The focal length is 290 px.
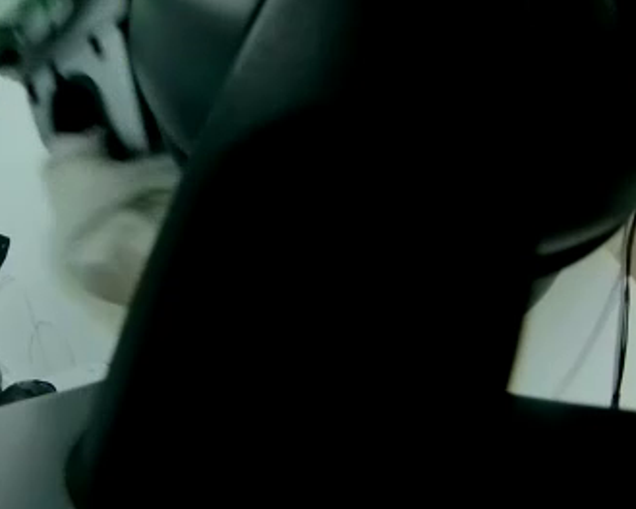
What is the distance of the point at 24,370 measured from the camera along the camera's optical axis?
248 millimetres

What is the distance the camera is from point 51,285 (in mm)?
265

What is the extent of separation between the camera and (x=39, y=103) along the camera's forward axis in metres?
0.10

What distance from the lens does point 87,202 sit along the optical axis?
0.353 feet

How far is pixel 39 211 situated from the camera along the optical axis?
0.947 ft

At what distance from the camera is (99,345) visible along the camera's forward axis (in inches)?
9.67

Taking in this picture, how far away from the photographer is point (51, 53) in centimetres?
8.5

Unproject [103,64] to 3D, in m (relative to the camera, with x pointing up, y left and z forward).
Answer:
(0.084, 0.095, 0.092)

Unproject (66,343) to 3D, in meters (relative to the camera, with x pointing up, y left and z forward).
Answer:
(-0.109, 0.270, 0.250)

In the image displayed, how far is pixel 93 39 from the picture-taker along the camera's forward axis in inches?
3.31

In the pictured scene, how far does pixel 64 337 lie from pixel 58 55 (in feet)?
0.98

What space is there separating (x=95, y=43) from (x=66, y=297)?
0.29 m

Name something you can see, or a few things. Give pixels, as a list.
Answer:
- dark mass (387, 200)
- cloth (111, 229)

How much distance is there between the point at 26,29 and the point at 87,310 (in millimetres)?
272
